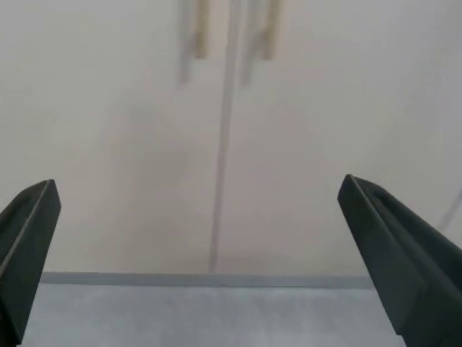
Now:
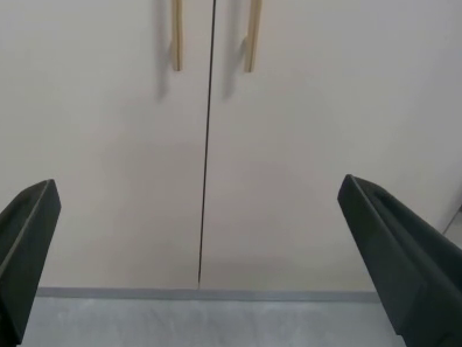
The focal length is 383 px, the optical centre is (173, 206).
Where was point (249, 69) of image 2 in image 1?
[267, 57]
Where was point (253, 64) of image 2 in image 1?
[271, 53]
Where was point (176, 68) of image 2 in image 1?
[199, 56]
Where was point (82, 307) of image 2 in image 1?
[97, 294]
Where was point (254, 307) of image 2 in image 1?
[264, 296]
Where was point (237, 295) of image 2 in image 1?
[247, 283]
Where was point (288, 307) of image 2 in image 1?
[297, 296]
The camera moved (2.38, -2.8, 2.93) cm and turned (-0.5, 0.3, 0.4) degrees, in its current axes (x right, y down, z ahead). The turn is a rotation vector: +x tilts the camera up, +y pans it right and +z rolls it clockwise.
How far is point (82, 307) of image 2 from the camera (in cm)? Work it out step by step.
Match in image 1: (97, 294)
Lens distortion: small
With the camera's turn undone = (97, 294) rotated by (0.5, -0.3, -0.4) degrees = (96, 291)
Shift in y = 291 - 307 = -16 px
Pixels from centre = 291 - 206 = 85 px
Depth = (focal length × move down - pixels from centre × move ahead) / shift = (383 × (-2.8) - 85 × 2.93) / (-16) = (-1072.4 - 249.05) / (-16) = -1321.45 / (-16) = 82.6 cm
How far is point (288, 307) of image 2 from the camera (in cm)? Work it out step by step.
Match in image 1: (297, 296)
Lens distortion: small
With the camera's turn undone = (297, 296) rotated by (0.5, -0.3, -0.4) degrees = (295, 291)
Shift in y = 291 - 307 = -16 px
Pixels from centre = 291 - 206 = 85 px
Depth = (focal length × move down - pixels from centre × move ahead) / shift = (383 × (-2.8) - 85 × 2.93) / (-16) = (-1072.4 - 249.05) / (-16) = -1321.45 / (-16) = 82.6 cm
